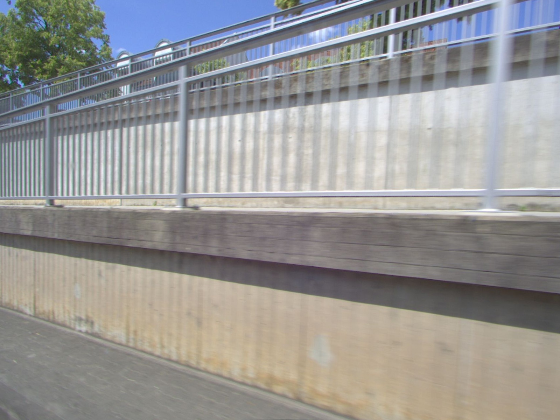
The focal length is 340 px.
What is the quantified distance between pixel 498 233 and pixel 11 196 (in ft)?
19.5

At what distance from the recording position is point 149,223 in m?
3.11

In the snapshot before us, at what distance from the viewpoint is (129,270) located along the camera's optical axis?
3433 mm

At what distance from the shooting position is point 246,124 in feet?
9.03

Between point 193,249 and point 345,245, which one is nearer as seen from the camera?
point 345,245

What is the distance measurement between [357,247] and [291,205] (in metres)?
4.58

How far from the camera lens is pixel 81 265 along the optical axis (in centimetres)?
389

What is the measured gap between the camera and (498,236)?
1.70 metres

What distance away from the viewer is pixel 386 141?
5625 mm

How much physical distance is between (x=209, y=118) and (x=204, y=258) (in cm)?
114

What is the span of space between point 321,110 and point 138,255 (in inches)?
86.8

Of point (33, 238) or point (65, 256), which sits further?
point (33, 238)

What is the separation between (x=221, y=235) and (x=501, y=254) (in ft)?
5.98

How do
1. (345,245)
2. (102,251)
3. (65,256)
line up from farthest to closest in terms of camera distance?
1. (65,256)
2. (102,251)
3. (345,245)

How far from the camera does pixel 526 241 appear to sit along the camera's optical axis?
1.63 metres

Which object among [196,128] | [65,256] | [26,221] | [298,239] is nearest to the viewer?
[298,239]

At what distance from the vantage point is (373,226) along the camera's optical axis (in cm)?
202

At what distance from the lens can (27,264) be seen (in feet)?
15.1

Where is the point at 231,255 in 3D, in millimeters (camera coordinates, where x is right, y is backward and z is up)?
(-365, -2568, -326)

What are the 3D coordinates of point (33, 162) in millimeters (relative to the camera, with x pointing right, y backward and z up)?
(-3274, -4620, 610)

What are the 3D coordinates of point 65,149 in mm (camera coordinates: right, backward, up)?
(-2635, -4276, 718)

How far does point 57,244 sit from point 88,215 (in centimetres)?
96

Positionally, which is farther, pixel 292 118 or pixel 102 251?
pixel 102 251
